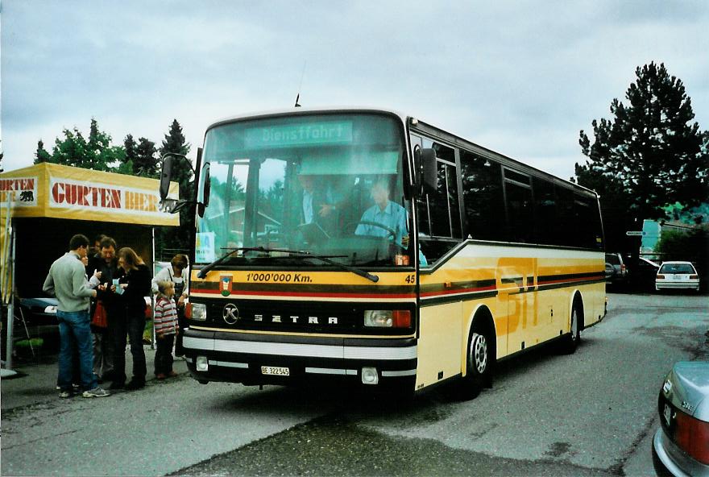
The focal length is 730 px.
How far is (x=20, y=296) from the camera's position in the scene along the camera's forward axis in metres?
14.0

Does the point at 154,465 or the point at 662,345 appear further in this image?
the point at 662,345

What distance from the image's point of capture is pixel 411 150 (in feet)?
22.8

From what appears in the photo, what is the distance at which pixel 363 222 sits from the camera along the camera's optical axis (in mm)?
6754

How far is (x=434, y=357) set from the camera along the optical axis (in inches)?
285

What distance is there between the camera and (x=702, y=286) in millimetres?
37656

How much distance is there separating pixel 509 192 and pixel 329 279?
4082 mm

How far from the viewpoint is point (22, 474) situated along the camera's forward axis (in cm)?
546

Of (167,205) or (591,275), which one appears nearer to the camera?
(167,205)

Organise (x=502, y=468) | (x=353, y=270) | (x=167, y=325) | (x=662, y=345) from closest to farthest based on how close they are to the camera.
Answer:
(x=502, y=468), (x=353, y=270), (x=167, y=325), (x=662, y=345)

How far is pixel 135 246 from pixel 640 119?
47.2 m

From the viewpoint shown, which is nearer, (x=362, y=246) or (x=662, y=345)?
(x=362, y=246)

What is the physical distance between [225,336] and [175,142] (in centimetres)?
6471

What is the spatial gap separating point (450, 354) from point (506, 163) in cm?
343

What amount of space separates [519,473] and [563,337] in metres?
7.42

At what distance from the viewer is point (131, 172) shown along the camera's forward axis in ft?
198

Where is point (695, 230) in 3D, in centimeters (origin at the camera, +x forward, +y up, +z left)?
(4953, 52, -2316)

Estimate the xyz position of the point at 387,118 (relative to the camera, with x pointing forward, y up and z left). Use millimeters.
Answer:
(6965, 1150, -311)

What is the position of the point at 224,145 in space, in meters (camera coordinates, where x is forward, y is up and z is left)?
(7.53, 0.96, 1.34)

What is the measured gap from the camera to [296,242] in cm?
694

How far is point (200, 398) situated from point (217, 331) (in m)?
1.58

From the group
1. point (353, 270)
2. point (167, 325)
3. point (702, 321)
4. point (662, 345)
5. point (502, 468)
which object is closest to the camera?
point (502, 468)

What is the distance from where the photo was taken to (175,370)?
10617 millimetres
